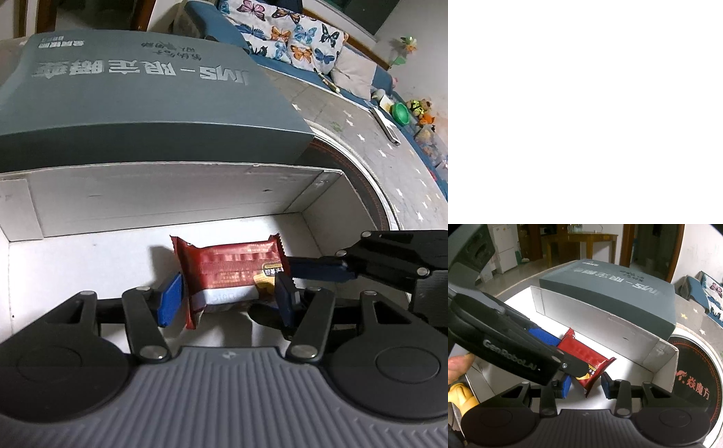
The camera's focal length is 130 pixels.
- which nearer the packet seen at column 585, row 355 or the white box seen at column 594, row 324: the packet
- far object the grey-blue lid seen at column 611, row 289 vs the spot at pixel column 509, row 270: the spot at pixel column 509, row 270
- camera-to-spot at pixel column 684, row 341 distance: 22.8 cm
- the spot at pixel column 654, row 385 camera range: 8.2 cm
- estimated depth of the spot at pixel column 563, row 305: 20.7 cm
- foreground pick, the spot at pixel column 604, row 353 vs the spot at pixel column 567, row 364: the spot at pixel column 567, row 364
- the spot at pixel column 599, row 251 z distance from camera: 179.2 cm
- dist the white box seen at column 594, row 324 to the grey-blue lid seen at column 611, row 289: 7.2 cm
